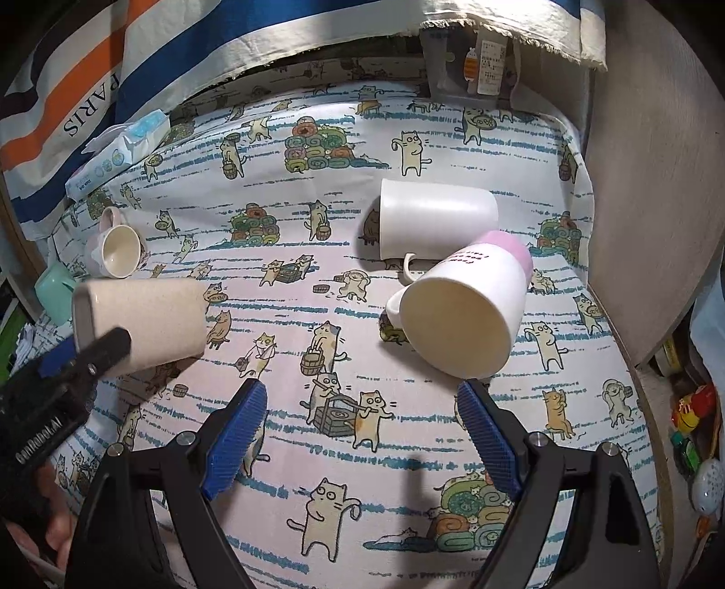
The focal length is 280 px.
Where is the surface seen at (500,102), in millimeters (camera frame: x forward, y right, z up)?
(213, 150, 221)

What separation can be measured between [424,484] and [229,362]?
0.17 metres

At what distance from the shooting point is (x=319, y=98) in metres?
0.27

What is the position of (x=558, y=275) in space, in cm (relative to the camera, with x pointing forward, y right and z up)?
(25.1, 21.7, 3.3)

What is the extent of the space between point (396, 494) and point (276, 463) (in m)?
0.08

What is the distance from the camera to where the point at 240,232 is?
1.096 feet

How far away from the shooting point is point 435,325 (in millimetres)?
171

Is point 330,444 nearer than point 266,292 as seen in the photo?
Yes

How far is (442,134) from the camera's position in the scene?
23.4cm

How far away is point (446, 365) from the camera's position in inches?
7.23

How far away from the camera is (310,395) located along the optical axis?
18.2 cm

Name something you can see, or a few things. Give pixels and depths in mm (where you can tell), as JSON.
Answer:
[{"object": "white-and-pink mug", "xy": [461, 312], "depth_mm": 151}, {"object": "panel", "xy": [653, 217]}, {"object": "plain white mug", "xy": [434, 217], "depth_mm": 229}]

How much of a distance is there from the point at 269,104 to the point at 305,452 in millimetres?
391

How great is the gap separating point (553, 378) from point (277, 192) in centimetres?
33.2

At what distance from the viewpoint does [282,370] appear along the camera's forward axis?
0.20 meters

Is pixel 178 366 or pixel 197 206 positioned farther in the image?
pixel 197 206

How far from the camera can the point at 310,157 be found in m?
0.26

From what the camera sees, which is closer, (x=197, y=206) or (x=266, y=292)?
(x=266, y=292)
